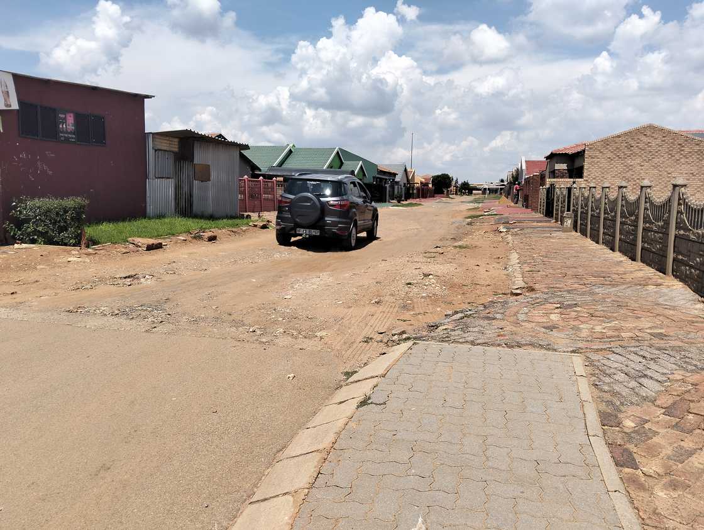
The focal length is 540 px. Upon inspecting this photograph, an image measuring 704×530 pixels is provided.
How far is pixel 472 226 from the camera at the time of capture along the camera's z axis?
25.2 meters

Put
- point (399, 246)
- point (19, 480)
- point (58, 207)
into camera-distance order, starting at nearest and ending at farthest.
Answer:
point (19, 480) → point (58, 207) → point (399, 246)

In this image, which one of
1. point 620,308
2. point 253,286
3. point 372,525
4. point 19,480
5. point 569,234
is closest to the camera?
point 372,525

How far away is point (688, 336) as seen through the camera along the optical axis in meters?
5.87

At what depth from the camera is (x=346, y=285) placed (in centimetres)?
933

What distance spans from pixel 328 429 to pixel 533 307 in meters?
4.43

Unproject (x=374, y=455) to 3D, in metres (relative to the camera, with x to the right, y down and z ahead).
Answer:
(0.14, 1.18, 3.33)

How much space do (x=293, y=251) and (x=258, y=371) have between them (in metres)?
8.89

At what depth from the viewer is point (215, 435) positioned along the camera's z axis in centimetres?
393

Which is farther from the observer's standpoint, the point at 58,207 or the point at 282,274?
the point at 58,207

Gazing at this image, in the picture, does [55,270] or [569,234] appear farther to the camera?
[569,234]

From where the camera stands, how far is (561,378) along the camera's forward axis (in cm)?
460

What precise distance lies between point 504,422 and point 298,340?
3.06m

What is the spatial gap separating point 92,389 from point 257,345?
6.05 ft

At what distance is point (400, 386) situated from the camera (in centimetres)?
446

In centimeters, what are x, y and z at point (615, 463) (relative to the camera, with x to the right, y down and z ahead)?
(162, 122, 332)

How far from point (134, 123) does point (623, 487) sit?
18.0 m

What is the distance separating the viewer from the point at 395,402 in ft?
13.6

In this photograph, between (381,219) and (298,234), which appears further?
(381,219)

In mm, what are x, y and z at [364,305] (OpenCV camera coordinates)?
(190, 594, 7977)

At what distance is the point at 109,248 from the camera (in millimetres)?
12750

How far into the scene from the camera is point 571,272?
10.5 m

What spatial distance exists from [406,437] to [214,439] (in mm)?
1386
